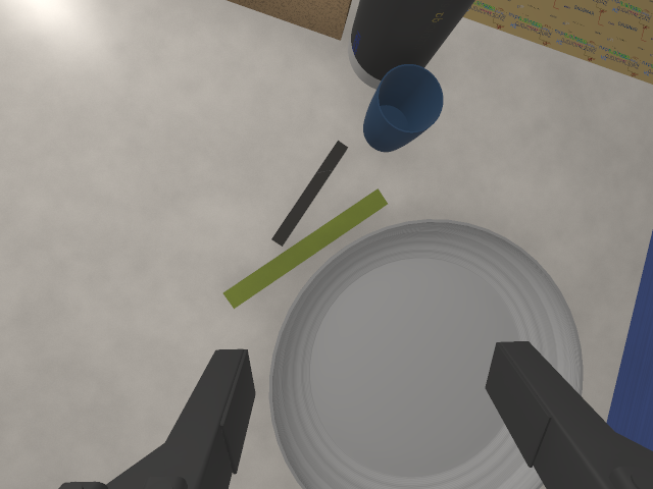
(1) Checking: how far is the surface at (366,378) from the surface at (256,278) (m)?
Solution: ~0.130 m.
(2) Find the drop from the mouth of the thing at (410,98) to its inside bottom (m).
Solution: ~0.056 m.
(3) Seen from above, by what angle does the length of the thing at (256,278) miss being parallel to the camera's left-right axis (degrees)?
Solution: ~34°.
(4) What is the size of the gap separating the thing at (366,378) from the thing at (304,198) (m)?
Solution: ~0.036 m.
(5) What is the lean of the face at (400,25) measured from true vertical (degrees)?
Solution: ~0°.
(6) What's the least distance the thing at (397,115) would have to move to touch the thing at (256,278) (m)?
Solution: ~0.033 m.
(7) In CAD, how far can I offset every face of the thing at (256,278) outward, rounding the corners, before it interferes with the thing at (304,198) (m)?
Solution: ~0.005 m.
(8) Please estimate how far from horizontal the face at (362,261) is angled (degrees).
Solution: ~28°.
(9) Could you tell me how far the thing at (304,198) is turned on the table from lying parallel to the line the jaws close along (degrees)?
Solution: ~55°.
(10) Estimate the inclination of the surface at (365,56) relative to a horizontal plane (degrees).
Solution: ~90°.
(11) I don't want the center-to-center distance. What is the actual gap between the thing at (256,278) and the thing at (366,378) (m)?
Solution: ~0.016 m.
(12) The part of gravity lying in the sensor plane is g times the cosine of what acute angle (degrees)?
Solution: ~84°.
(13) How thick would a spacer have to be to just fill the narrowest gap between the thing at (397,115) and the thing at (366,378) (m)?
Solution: ~0.061 m.
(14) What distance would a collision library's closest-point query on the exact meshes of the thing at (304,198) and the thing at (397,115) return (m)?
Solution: ~0.019 m.
